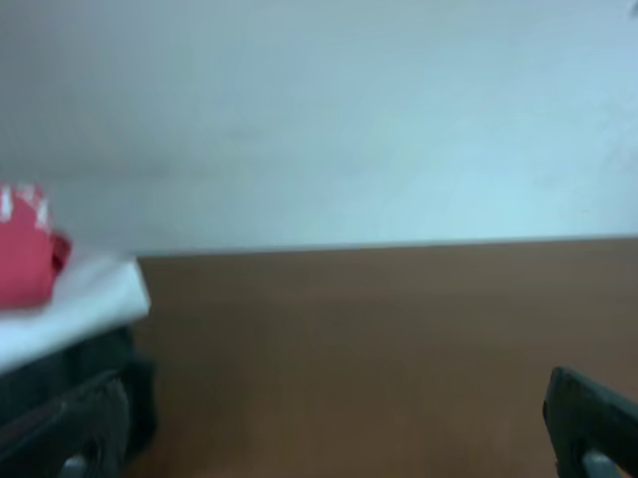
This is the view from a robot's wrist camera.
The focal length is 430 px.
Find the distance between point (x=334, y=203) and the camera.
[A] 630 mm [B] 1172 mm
A
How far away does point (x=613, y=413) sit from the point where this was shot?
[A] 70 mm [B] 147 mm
A
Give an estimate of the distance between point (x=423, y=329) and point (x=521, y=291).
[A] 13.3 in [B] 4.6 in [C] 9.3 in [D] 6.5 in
D
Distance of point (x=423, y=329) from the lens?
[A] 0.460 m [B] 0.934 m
A
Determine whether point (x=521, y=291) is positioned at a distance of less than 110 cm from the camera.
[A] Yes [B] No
A
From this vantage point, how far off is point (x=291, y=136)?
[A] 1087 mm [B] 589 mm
B
